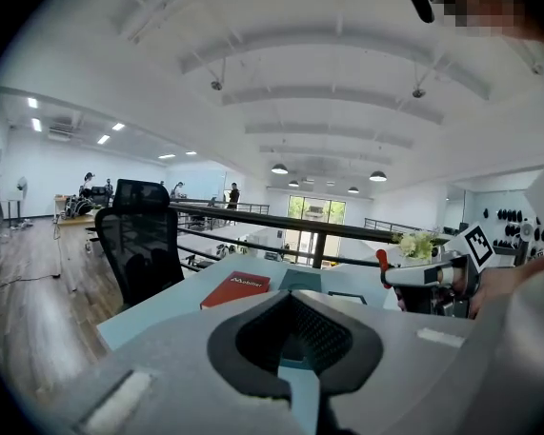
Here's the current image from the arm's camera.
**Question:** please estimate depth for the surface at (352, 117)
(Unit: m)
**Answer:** 3.063

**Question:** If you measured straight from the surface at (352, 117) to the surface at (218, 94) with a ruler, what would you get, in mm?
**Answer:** 3472

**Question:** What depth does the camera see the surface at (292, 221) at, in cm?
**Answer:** 93.9

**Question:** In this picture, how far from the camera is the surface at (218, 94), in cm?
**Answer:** 283.0

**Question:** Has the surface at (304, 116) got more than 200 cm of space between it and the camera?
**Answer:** Yes

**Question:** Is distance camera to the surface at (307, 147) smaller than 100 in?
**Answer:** No

